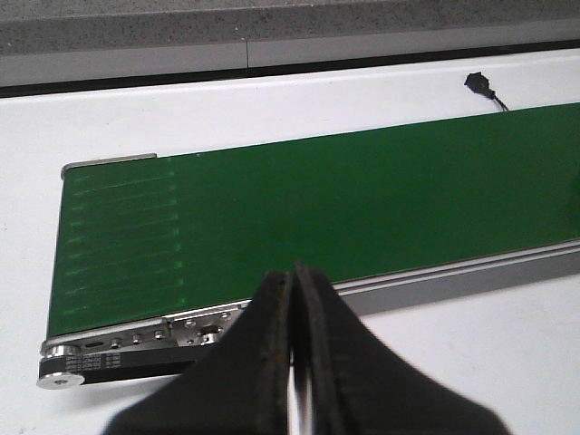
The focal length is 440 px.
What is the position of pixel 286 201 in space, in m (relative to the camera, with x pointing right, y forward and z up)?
(-0.003, 0.368, -0.004)

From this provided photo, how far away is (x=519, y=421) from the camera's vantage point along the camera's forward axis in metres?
0.336

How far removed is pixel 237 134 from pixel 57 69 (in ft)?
0.730

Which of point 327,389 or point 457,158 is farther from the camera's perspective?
point 457,158

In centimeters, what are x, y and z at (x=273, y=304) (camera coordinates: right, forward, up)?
(-0.4, 9.5, -2.3)

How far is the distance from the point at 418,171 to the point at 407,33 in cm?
25.4

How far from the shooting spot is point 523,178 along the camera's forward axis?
39.1 centimetres

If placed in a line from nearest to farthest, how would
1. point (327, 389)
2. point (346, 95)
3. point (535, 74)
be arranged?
1. point (327, 389)
2. point (346, 95)
3. point (535, 74)

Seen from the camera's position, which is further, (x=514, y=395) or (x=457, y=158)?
(x=457, y=158)

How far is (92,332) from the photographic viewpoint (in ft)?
0.972

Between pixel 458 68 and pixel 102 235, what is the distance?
490mm

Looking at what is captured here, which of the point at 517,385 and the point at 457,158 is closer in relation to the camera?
the point at 517,385

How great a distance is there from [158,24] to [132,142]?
0.132m

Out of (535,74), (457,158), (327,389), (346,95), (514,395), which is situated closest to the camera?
(327,389)

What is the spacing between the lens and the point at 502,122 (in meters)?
0.433

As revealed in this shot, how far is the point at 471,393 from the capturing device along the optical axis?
0.348 metres

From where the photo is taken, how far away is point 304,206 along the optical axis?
1.201ft

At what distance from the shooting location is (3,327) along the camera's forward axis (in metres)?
0.364

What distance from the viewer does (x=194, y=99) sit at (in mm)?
540

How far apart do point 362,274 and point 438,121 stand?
18.7 centimetres

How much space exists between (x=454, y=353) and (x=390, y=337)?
5.2cm

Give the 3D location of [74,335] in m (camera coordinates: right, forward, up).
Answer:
(-0.141, 0.294, -0.091)

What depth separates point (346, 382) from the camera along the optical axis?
66 millimetres
